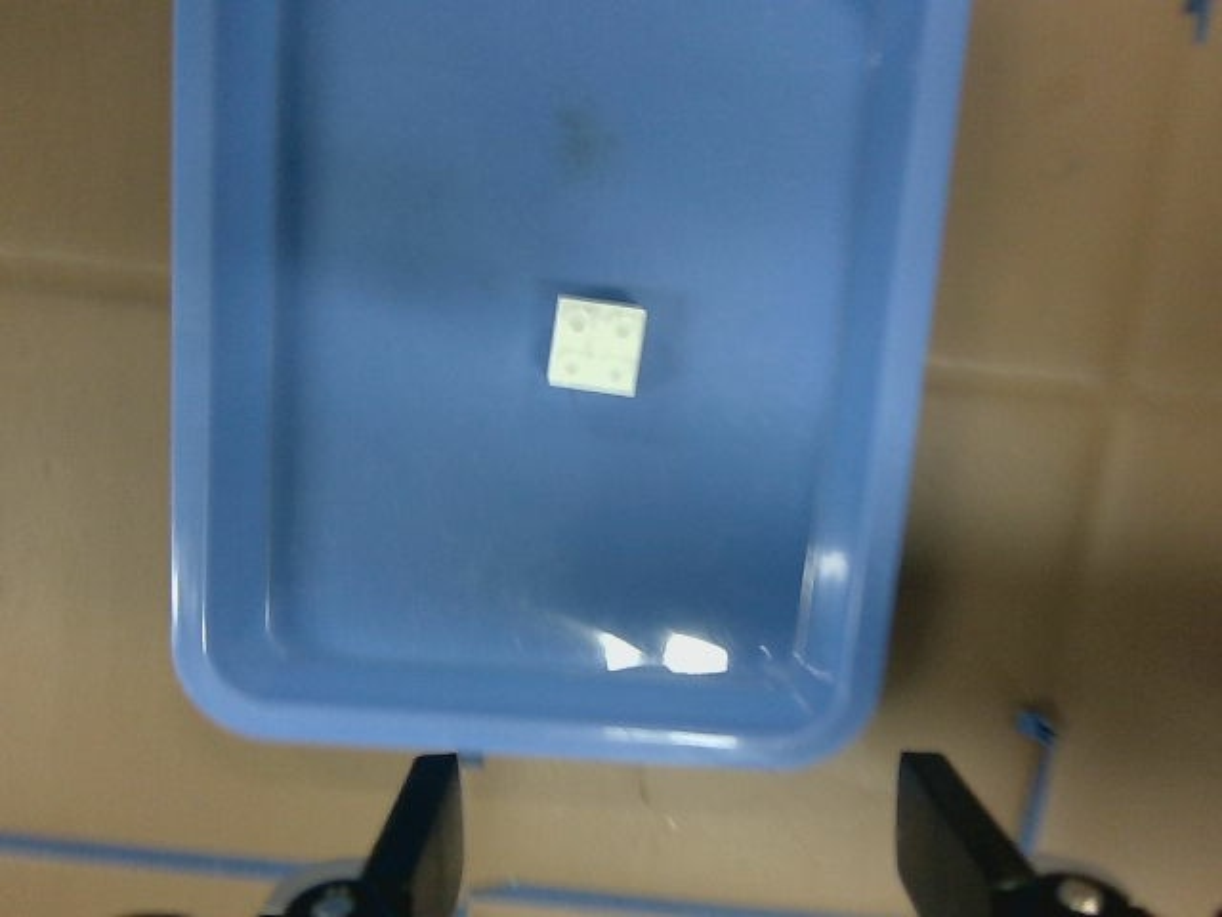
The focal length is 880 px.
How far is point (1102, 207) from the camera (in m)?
0.359
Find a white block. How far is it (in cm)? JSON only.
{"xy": [596, 335], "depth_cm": 34.9}
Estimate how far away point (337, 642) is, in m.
0.368
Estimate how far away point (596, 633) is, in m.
0.380
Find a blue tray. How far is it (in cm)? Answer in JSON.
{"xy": [440, 549], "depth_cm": 37.4}
